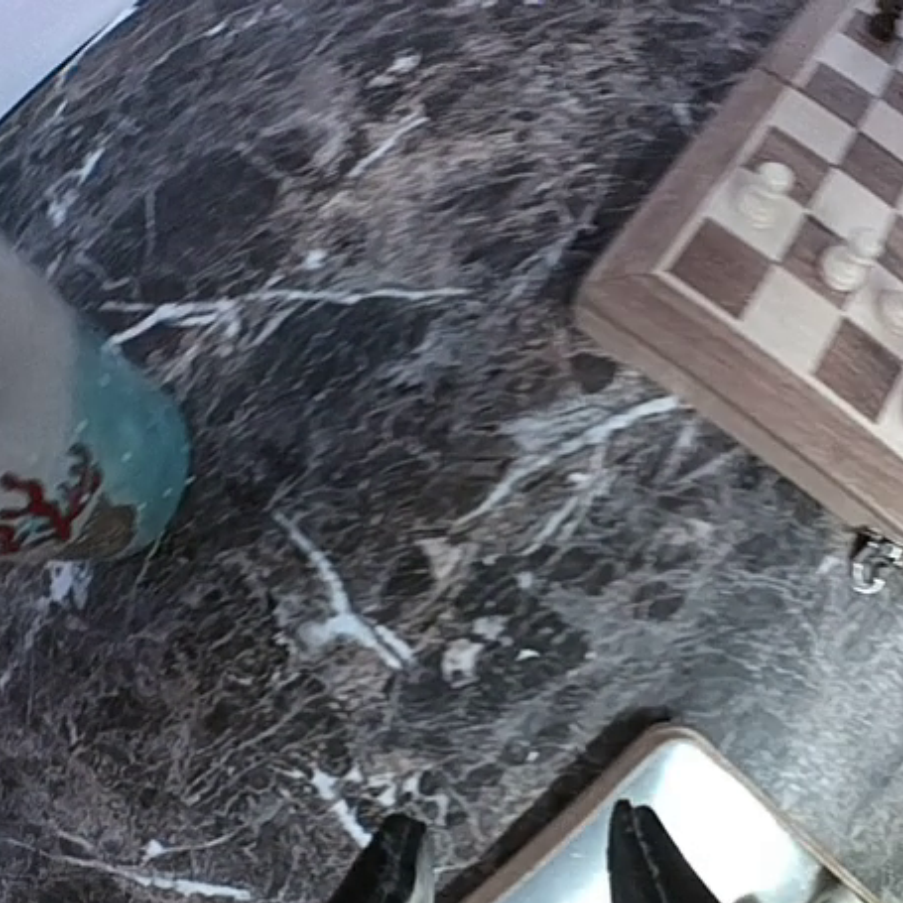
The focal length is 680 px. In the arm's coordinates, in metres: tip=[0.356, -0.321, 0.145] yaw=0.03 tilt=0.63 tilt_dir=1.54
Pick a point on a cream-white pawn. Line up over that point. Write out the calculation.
Cream-white pawn: at (846, 262)
Going straight down, the gripper lands at: (504, 720)
Error right in the image ≈ 0.125 m
Error up in the image ≈ 0.152 m
Image right, in the arm's axes = (cos(yaw), sin(yaw)) = (cos(0.03), sin(0.03)) = (1.000, 0.030)
Image up, in the arm's axes = (-sin(yaw), cos(yaw)) = (-0.030, 1.000)
Move = error right · image right + error up · image up = 0.125 · (1.000, 0.030) + 0.152 · (-0.030, 1.000) = (0.120, 0.156) m
Target = tip + move = (0.356, -0.321) + (0.120, 0.156) = (0.476, -0.165) m
Distance to move = √(0.120² + 0.156²) = 0.197 m
Already lined up (within 0.02 m)? 0.197 ≥ 0.02, so no
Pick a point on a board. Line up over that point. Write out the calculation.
Board: at (717, 302)
Going straight down, the gripper lands at: (504, 720)
Error right in the image ≈ 0.075 m
Error up in the image ≈ 0.138 m
Image right, in the arm's axes = (cos(yaw), sin(yaw)) = (cos(0.03), sin(0.03)) = (1.000, 0.030)
Image up, in the arm's axes = (-sin(yaw), cos(yaw)) = (-0.030, 1.000)
Move = error right · image right + error up · image up = 0.075 · (1.000, 0.030) + 0.138 · (-0.030, 1.000) = (0.071, 0.140) m
Target = tip + move = (0.356, -0.321) + (0.071, 0.140) = (0.427, -0.181) m
Distance to move = √(0.071² + 0.140²) = 0.157 m
Already lined up (within 0.02 m)? 0.157 ≥ 0.02, so no
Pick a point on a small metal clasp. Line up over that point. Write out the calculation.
Small metal clasp: at (876, 554)
Going straight down, the gripper lands at: (504, 720)
Error right in the image ≈ 0.140 m
Error up in the image ≈ 0.051 m
Image right, in the arm's axes = (cos(yaw), sin(yaw)) = (cos(0.03), sin(0.03)) = (1.000, 0.030)
Image up, in the arm's axes = (-sin(yaw), cos(yaw)) = (-0.030, 1.000)
Move = error right · image right + error up · image up = 0.140 · (1.000, 0.030) + 0.051 · (-0.030, 1.000) = (0.138, 0.055) m
Target = tip + move = (0.356, -0.321) + (0.138, 0.055) = (0.494, -0.266) m
Distance to move = √(0.138² + 0.055²) = 0.149 m
Already lined up (within 0.02 m)? 0.149 ≥ 0.02, so no
